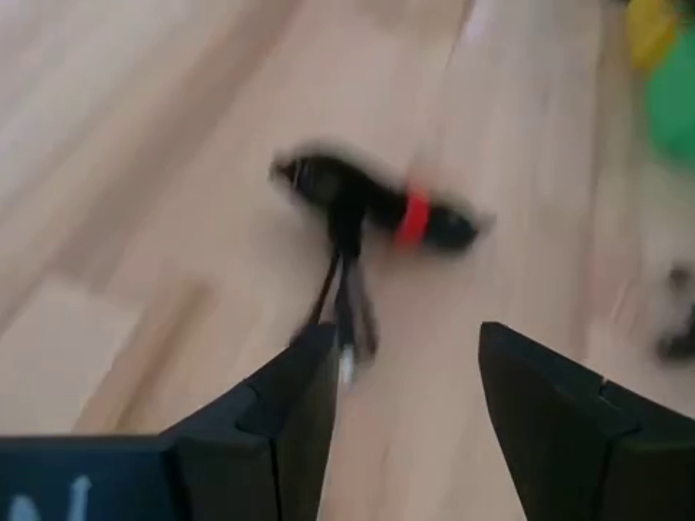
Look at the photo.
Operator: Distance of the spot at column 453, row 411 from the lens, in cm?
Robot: 23.3
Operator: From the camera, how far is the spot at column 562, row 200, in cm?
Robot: 33.0
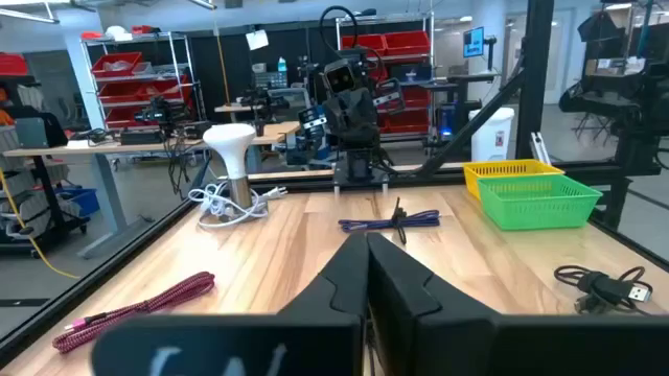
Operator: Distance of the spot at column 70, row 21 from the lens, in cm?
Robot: 439.7
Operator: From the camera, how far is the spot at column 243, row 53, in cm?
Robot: 459.8
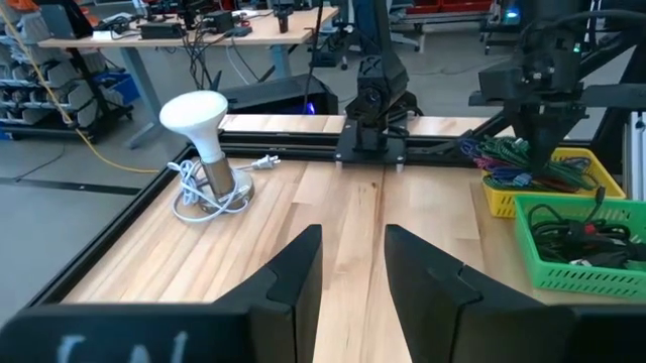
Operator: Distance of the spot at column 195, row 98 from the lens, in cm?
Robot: 46.3
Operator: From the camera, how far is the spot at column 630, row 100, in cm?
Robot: 30.0
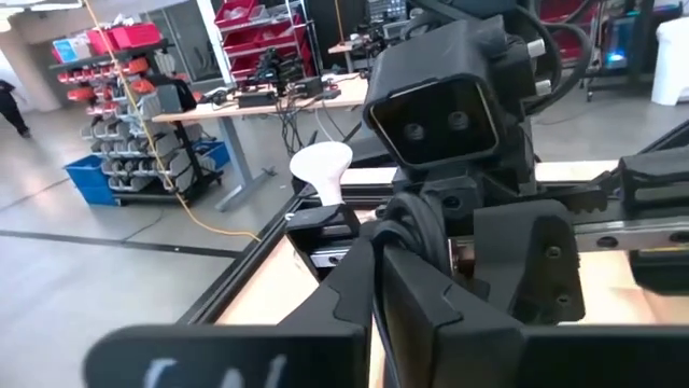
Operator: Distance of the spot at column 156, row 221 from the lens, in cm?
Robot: 284.3
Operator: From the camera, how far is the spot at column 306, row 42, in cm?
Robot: 453.8
